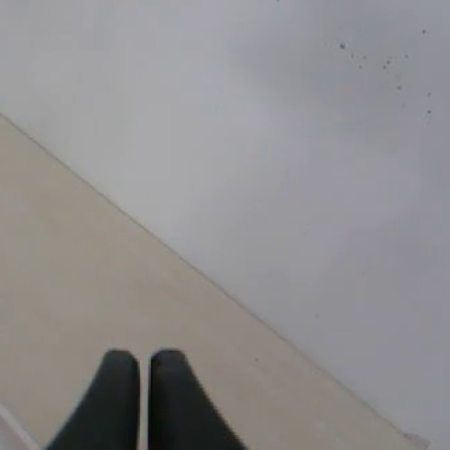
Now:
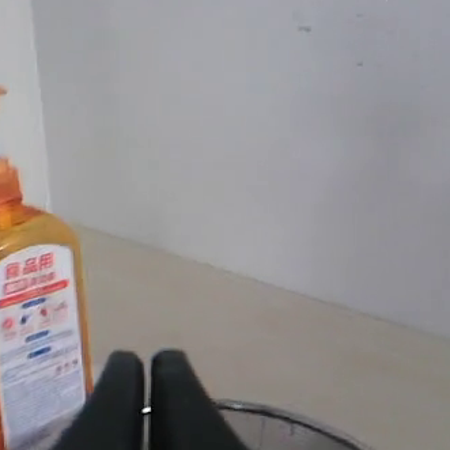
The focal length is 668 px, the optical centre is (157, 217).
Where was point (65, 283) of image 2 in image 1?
out of view
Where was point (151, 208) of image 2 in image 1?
[43, 102]
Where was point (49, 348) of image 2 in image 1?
out of view
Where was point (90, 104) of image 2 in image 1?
out of view
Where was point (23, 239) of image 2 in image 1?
out of view
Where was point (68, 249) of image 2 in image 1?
out of view
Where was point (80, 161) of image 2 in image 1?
out of view
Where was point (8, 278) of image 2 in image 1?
out of view
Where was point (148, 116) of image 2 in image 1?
out of view
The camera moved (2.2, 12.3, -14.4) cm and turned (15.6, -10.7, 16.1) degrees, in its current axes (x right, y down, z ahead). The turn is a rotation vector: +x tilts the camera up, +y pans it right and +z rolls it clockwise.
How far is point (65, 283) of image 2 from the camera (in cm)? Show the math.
Match in image 1: out of view, so can't triangulate
Depth ~ 44.1 cm
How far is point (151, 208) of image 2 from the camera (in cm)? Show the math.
Match in image 1: (43, 102)
Lens distortion: small
With the camera's turn undone = (43, 102) rotated by (-15.6, 10.7, -16.1) degrees = (167, 302)
Disparity in y = 302 - 208 = 94 px
Pixels from centre = 302 - 217 = 85 px
Depth = (focal length * move down - pixels from centre * move ahead) / disparity = (668 * 12.3 - 85 * (-14.4)) / 94 = (8216.4 - (-1224)) / 94 = 9440.4 / 94 = 100.4 cm
